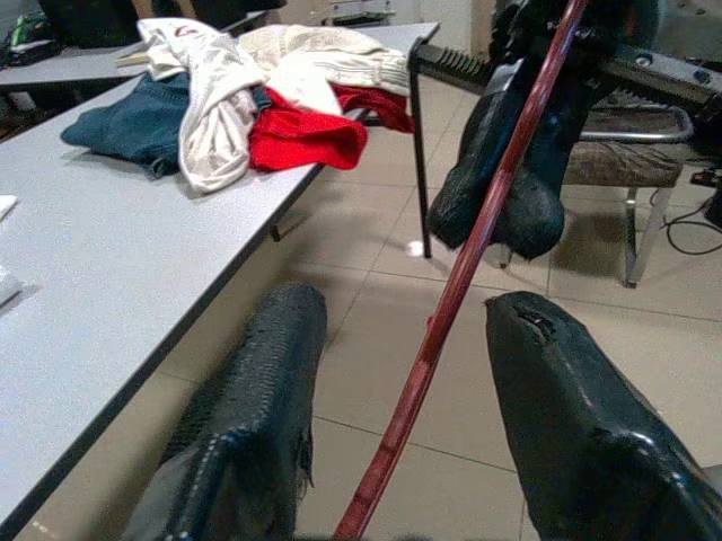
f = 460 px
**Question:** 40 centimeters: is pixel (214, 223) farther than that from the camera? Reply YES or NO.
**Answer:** YES

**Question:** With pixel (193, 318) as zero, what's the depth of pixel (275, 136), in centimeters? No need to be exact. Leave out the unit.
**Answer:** 23

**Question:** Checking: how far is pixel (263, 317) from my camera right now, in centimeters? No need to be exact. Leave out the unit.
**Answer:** 8

